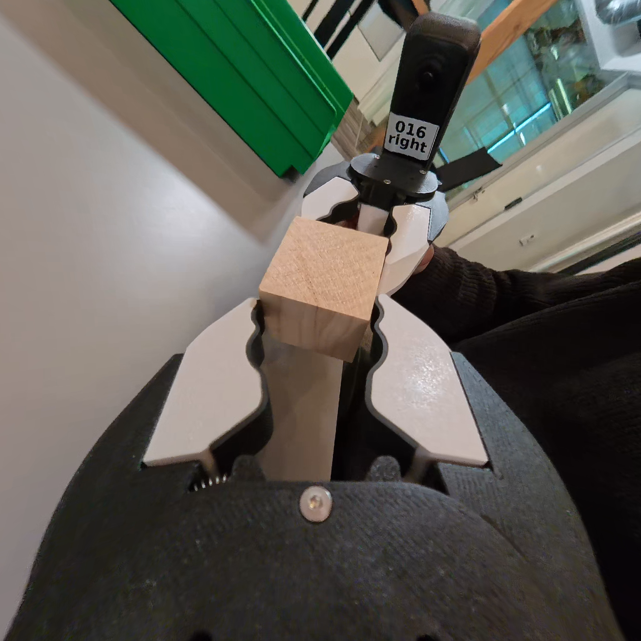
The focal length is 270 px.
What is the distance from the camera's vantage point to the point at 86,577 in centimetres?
4.4

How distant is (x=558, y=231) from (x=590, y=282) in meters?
3.091

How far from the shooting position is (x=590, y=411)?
0.220 meters

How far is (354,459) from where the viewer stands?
248mm

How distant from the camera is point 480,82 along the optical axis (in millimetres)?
4173

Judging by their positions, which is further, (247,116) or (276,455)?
(247,116)

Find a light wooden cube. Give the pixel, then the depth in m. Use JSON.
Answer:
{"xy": [326, 277], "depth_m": 0.123}

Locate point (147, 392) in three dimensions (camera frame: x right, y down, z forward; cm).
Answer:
(-5.0, 2.1, 7.8)

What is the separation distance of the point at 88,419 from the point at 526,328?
383 millimetres

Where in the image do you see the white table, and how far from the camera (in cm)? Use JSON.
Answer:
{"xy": [86, 242], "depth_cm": 15.2}

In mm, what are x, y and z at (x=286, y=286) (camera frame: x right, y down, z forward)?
(-15, -15, 120)

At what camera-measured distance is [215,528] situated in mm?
47

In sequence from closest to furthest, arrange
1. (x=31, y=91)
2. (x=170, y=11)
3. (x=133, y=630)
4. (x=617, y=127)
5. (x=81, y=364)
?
1. (x=133, y=630)
2. (x=81, y=364)
3. (x=31, y=91)
4. (x=170, y=11)
5. (x=617, y=127)

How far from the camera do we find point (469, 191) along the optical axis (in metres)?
3.493

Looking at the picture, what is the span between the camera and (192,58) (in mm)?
278

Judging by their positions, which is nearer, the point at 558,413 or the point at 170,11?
the point at 558,413

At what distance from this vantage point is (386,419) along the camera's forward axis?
69 mm

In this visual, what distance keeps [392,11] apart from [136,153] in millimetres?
2317

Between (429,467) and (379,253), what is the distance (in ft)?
0.312

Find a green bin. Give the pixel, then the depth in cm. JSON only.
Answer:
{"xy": [242, 69], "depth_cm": 27.4}
